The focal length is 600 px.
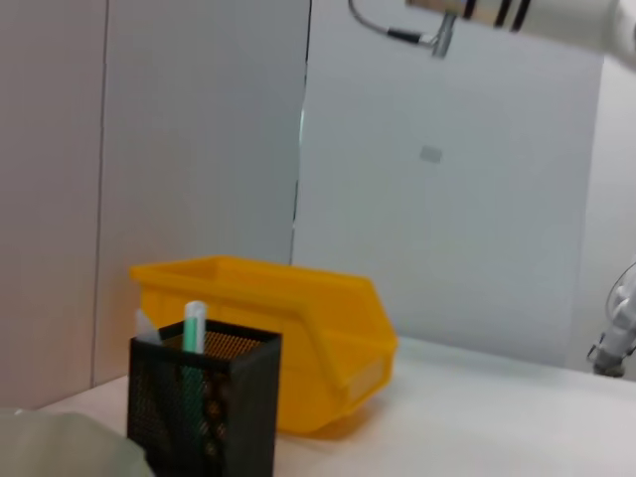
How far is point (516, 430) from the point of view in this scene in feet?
1.855

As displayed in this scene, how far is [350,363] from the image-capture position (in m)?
0.598

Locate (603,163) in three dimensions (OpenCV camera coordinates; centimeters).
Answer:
(119.5, -31.5, 249.9)

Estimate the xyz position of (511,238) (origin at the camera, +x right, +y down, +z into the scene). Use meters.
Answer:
(0.275, -0.002, 0.836)

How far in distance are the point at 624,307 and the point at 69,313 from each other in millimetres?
1771

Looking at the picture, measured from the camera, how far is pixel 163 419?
0.370 m

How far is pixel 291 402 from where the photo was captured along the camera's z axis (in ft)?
1.651

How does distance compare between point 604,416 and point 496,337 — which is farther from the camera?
point 496,337

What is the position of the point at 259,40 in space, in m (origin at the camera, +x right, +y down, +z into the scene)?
(-0.066, -0.259, 0.786)

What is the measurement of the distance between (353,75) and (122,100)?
419 mm

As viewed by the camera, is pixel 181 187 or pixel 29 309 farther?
pixel 181 187

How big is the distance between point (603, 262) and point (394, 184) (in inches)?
77.24

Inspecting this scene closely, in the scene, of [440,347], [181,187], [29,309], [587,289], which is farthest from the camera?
[587,289]

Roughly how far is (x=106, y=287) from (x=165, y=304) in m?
0.075

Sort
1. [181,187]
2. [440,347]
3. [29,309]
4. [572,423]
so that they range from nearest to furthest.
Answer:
[29,309] → [572,423] → [181,187] → [440,347]

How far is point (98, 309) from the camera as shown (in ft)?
1.890

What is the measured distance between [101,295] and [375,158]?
0.464 metres

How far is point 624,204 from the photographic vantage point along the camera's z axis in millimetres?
2475

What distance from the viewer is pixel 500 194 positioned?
83.7 cm

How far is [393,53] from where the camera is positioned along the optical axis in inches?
34.51

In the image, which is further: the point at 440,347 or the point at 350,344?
the point at 440,347

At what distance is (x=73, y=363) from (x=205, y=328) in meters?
0.191

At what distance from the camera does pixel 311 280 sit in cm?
61.9
